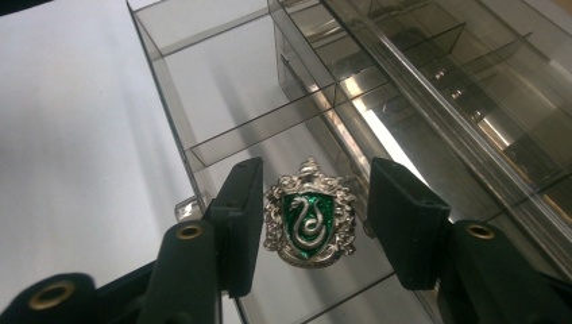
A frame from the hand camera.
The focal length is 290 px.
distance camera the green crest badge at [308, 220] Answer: ~3.7 in
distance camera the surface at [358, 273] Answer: ~6.7 in
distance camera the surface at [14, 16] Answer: ~10.8 in
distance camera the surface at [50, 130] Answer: ~8.7 in
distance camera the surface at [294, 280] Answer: ~6.7 in
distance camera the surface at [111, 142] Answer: ~8.4 in
